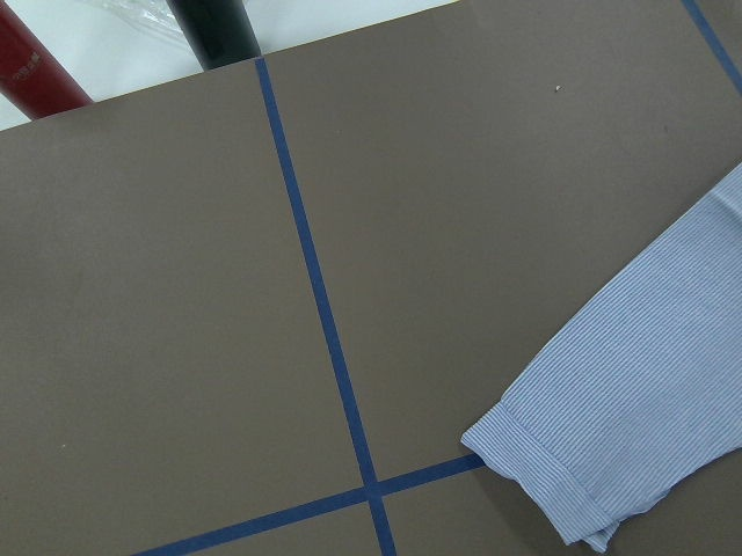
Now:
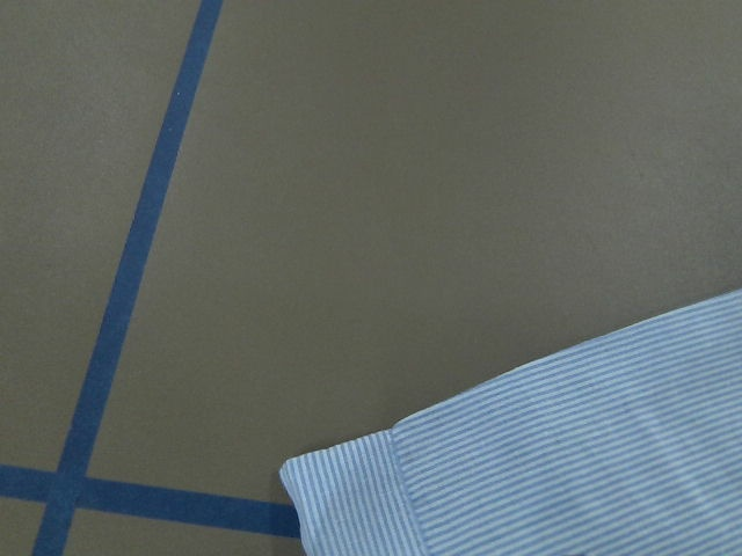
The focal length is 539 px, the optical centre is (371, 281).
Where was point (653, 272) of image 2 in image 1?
[587, 270]
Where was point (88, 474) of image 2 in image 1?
[378, 480]
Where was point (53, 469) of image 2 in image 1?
[362, 485]
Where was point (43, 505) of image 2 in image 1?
[367, 502]
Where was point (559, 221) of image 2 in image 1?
[532, 264]
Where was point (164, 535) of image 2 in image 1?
[425, 490]
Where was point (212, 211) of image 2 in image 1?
[365, 335]
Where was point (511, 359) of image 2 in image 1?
[539, 343]
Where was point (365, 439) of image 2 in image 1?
[491, 410]
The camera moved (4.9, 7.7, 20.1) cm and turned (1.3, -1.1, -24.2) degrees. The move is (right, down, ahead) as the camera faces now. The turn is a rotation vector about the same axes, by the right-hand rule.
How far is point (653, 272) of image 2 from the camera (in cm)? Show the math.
Match in image 1: (587, 270)
Lens distortion: small
With the camera's turn undone = (587, 270) rotated by (-1.3, 1.1, 24.2) degrees = (582, 374)
Shift in y = 374 - 272 = 102 px
Pixels from centre = 374 - 281 = 93 px
Depth = (focal length × move down - pixels from centre × move ahead) / shift = (539 × 7.7 - 93 × 20.1) / 102 = (4150.3 - 1869.3) / 102 = 2281 / 102 = 22.4 cm
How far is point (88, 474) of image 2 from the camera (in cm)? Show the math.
Match in image 1: (378, 480)
Lens distortion: small
With the camera's turn undone = (378, 480) rotated by (-1.3, 1.1, 24.2) degrees = (303, 481)
Shift in x = 303 - 88 = 215 px
Pixels from centre = 303 - 371 = -68 px
Depth = (focal length × move right - pixels from centre × move ahead) / shift = (539 × 4.9 - (-68) × 20.1) / 215 = (2641.1 - (-1366.8)) / 215 = 4007.9 / 215 = 18.6 cm
